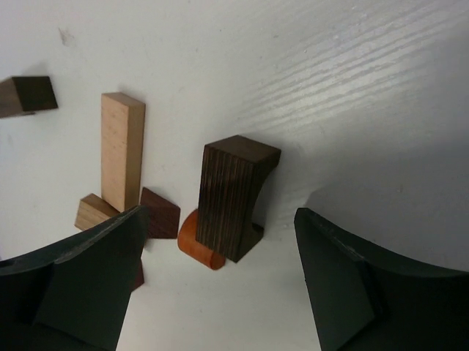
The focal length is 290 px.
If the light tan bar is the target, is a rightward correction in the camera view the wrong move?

Yes.

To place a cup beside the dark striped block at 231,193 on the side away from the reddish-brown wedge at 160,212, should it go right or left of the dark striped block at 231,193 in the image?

Right.

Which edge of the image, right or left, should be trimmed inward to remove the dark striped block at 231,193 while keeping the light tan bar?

Right.

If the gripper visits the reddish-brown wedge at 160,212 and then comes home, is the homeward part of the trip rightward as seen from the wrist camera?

Yes.

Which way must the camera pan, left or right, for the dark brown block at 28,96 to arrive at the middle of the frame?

Left.

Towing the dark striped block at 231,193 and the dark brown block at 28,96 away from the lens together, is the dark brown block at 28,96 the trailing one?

No.

